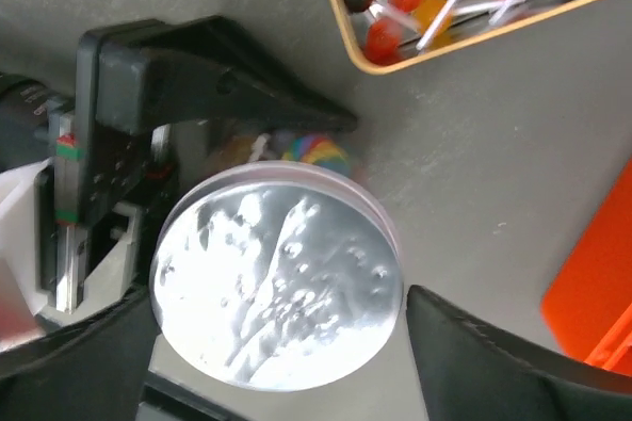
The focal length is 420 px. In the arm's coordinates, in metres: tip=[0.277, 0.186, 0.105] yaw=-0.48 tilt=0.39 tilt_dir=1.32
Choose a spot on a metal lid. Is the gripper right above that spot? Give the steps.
Metal lid: pixel (277, 287)
Where the gripper would land: (282, 293)
Error right in the picture ≈ -0.001 m
Error up in the picture ≈ 0.011 m
Picture right, in the arm's axes = (cos(yaw), sin(yaw)) = (cos(-0.48), sin(-0.48)) = (0.887, -0.462)
Picture up, in the arm's axes = (-sin(yaw), cos(yaw)) = (0.462, 0.887)
Move = error right * picture right + error up * picture up = -0.001 * (0.887, -0.462) + 0.011 * (0.462, 0.887) = (0.004, 0.010) m
New position = tip + move = (0.277, 0.186) + (0.004, 0.010) = (0.281, 0.196) m
Length of the move = sqrt(0.004^2 + 0.010^2) = 0.011 m
Lined up (within 0.02 m)? 0.011 < 0.02, so yes
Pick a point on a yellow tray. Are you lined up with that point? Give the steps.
Yellow tray: pixel (365, 65)
Where the gripper would land: (282, 293)
Error right in the picture ≈ 0.025 m
Error up in the picture ≈ 0.072 m
Picture right, in the arm's axes = (cos(yaw), sin(yaw)) = (cos(-0.48), sin(-0.48)) = (0.887, -0.462)
Picture up, in the arm's axes = (-sin(yaw), cos(yaw)) = (0.462, 0.887)
Move = error right * picture right + error up * picture up = 0.025 * (0.887, -0.462) + 0.072 * (0.462, 0.887) = (0.055, 0.052) m
New position = tip + move = (0.277, 0.186) + (0.055, 0.052) = (0.332, 0.238) m
Length of the move = sqrt(0.055^2 + 0.052^2) = 0.076 m
Lined up (within 0.02 m)? 0.076 >= 0.02, so no
